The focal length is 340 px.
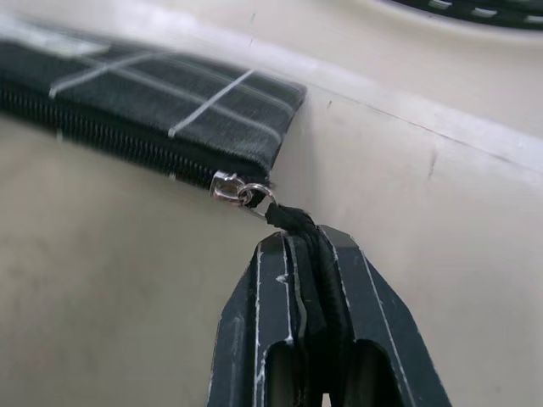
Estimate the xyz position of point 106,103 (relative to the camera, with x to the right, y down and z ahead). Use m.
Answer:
(-0.049, -0.031, 0.102)

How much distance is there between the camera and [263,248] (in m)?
0.076

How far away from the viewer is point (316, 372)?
0.061m

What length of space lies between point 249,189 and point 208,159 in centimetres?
1.4

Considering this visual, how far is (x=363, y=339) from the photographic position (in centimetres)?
5.6

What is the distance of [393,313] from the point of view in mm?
61

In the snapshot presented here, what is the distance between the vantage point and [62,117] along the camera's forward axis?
0.322 feet

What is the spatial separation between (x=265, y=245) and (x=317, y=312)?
21mm

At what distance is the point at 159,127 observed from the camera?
0.097m

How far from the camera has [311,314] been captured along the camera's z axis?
0.063 meters

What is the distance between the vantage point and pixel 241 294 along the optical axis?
0.065 meters

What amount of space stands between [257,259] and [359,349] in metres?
0.027

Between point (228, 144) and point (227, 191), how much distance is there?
15mm

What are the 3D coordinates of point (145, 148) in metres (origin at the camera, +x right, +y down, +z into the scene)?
(-0.035, -0.016, 0.097)

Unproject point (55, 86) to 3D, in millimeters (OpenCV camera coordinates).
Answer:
(-65, -36, 102)

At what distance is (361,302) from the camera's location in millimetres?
61

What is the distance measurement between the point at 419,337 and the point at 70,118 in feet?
0.345
